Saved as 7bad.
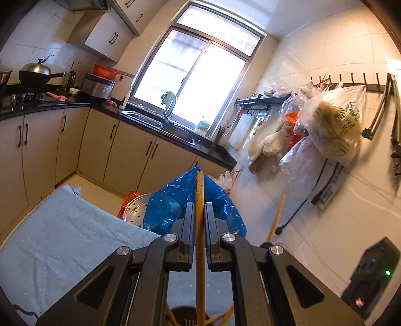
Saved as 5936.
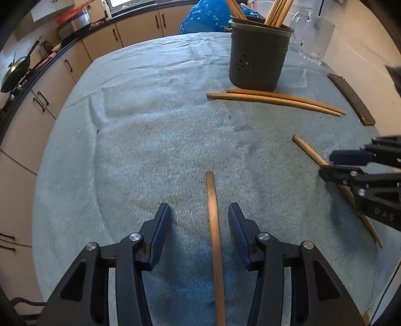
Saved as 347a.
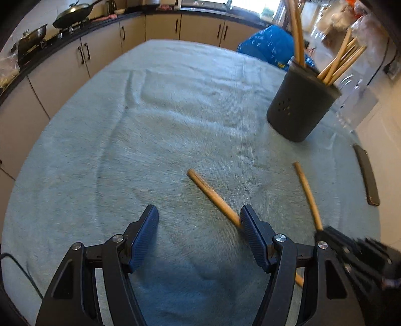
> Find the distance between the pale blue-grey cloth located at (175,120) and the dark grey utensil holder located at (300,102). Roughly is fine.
16 cm.
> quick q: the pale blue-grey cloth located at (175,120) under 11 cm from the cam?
No.
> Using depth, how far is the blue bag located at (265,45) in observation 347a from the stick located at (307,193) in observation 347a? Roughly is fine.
64 cm.
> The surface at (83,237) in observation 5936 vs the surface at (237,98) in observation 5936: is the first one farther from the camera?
No.
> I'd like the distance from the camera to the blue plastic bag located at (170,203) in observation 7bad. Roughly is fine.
61 cm.
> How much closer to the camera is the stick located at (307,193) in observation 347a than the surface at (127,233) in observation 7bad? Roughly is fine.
19 cm.
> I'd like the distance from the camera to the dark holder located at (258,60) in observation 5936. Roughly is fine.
14 cm.
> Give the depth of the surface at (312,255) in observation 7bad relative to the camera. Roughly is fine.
37 cm.
